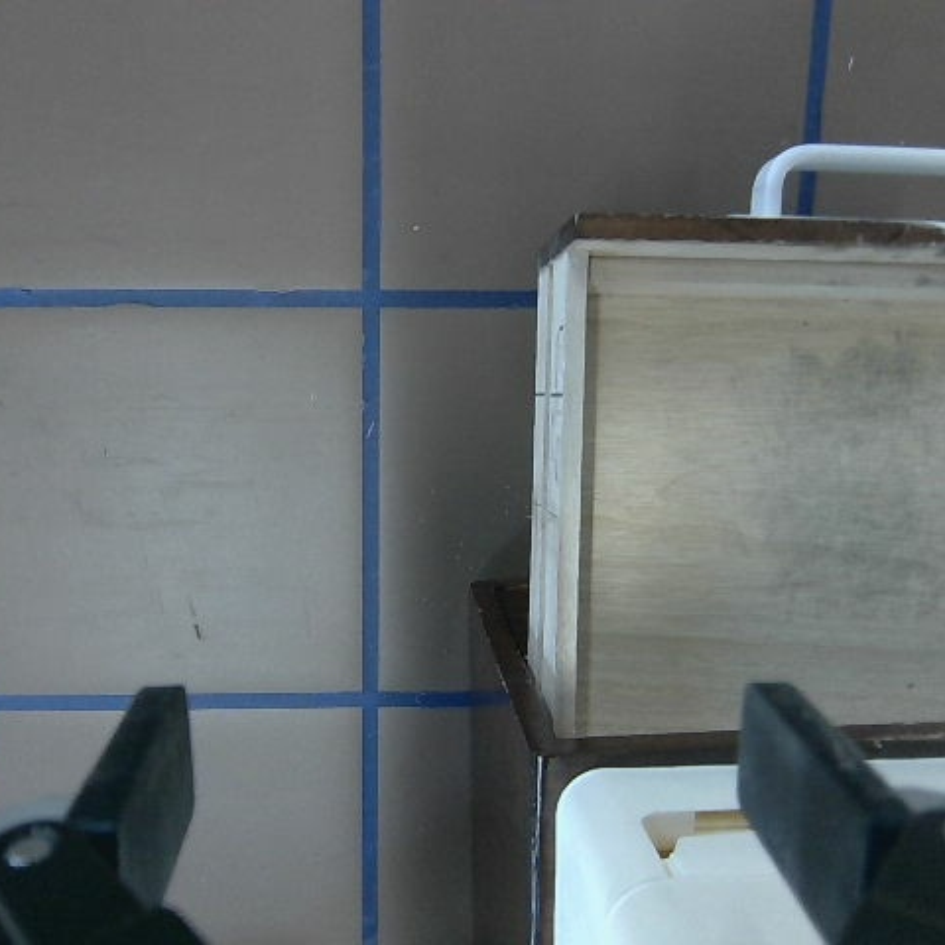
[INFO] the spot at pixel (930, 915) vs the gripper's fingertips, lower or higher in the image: Lower.
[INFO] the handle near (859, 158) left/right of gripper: Right.
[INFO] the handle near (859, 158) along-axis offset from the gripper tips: 0.24 metres.
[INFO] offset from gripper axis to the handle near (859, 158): Right 0.17 metres and up 0.12 metres.
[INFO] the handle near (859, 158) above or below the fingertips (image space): Above.
